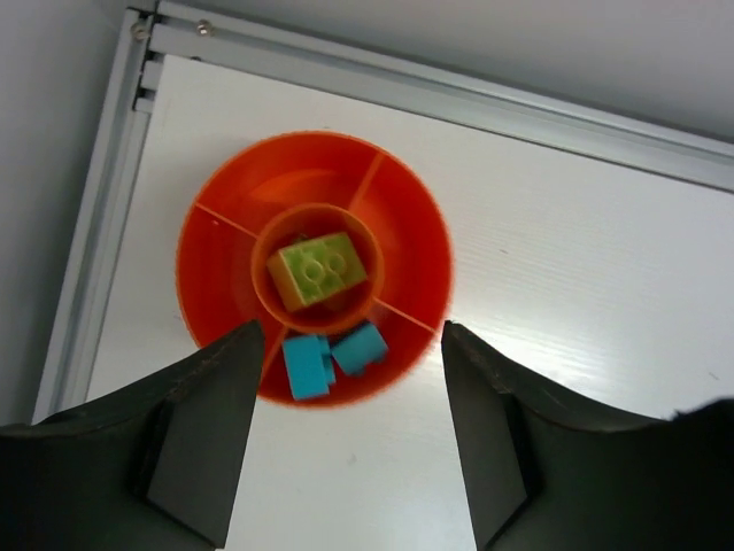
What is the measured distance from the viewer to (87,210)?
337 millimetres

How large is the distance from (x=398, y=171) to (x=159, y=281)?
0.624ft

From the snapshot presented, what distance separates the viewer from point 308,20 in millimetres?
341

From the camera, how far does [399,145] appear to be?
34.0 centimetres

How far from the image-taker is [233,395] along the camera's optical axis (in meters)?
0.12

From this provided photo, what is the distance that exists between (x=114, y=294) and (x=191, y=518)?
0.27 m

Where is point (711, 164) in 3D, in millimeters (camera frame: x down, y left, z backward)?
(-92, -287, -368)

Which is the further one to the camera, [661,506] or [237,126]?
[237,126]

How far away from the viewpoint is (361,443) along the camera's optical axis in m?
0.33

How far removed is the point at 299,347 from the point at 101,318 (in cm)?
17.3

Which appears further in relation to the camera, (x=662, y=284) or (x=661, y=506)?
(x=662, y=284)

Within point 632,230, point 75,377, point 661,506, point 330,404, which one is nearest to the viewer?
point 661,506

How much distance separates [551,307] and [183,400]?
31.7cm

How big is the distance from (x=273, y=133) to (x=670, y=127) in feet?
1.08

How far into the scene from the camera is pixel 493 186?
34.6cm

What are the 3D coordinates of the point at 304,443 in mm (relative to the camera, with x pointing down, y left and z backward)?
(123, 45, -328)

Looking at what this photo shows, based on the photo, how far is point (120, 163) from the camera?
1.105 feet

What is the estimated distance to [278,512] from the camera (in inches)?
12.81

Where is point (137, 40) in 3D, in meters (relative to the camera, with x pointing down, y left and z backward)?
(-0.182, 0.178, -0.346)

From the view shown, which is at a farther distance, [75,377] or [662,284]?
[662,284]

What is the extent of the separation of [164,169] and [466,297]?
0.24 m

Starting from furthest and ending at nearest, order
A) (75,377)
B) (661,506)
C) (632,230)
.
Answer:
1. (632,230)
2. (75,377)
3. (661,506)

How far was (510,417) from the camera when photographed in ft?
0.26
